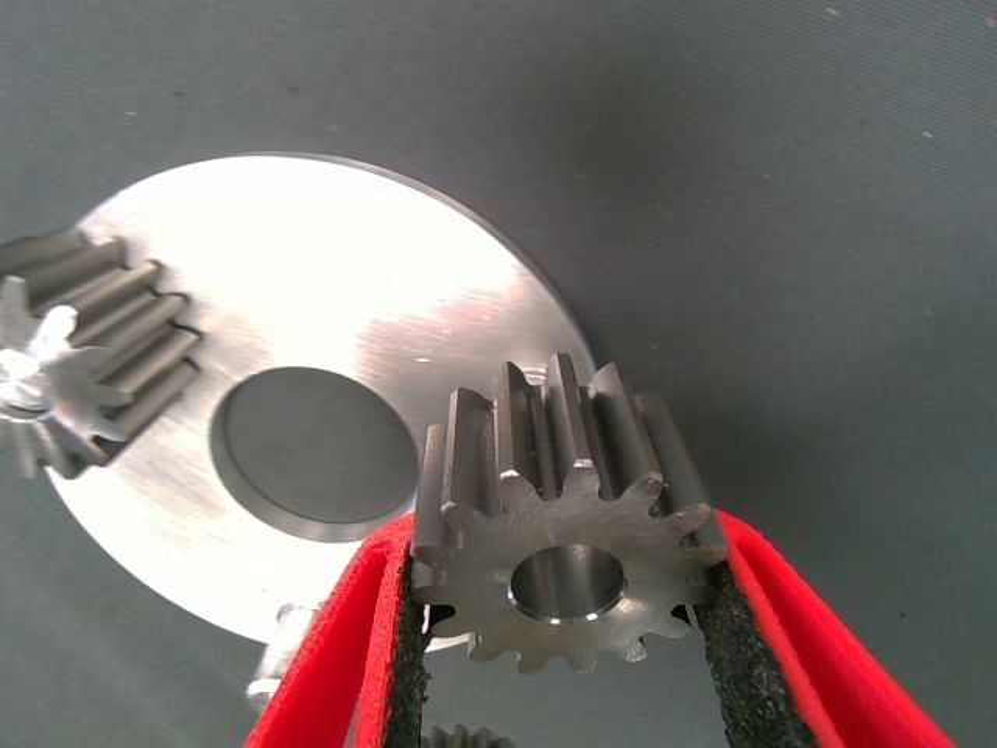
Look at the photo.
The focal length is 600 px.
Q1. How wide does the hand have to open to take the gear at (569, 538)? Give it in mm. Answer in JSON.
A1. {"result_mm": 38}

